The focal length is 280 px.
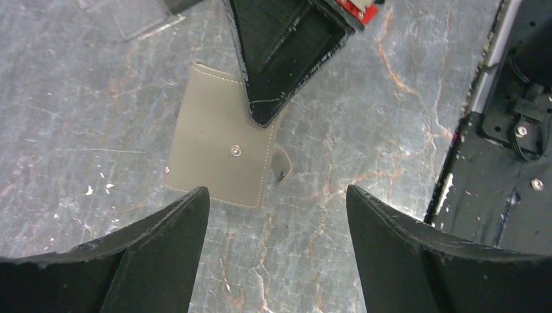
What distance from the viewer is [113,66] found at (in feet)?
1.222

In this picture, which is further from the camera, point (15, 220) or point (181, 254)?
point (15, 220)

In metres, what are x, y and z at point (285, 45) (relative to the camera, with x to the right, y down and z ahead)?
(0.003, -0.059, 0.150)

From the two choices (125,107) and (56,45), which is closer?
(125,107)

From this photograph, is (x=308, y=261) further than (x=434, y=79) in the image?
No

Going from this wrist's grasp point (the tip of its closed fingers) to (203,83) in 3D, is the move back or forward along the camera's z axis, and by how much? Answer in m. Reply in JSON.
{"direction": "forward", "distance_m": 0.031}

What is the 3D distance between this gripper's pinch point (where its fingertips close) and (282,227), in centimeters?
15.6

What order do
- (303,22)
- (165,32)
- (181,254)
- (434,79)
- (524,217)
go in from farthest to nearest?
(165,32), (434,79), (524,217), (303,22), (181,254)

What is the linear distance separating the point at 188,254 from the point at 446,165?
283 mm

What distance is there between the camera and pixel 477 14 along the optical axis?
0.340 metres

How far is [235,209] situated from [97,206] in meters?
0.163

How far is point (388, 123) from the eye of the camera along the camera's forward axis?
31.4cm

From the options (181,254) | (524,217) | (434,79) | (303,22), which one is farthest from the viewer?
(434,79)

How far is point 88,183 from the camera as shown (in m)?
0.331

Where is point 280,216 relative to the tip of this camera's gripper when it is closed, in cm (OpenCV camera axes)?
(0.2, 4.4, 14.9)

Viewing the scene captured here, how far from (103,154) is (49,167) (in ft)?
0.229

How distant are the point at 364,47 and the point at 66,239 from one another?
413 millimetres

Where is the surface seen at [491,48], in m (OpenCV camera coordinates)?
(0.247, -0.127, 0.325)

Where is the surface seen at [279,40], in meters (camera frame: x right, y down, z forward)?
(0.000, -0.061, 0.147)

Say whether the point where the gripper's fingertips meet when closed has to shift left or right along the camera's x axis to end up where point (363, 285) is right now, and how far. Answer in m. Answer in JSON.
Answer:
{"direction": "right", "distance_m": 0.038}

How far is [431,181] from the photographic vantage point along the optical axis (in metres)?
0.293

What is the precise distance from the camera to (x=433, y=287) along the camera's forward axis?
6.5 cm

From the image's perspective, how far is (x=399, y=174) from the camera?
0.298 meters

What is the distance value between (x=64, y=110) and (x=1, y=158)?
0.309 ft

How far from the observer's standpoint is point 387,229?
9.2cm

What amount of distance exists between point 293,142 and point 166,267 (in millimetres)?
239

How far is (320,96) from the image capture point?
331mm
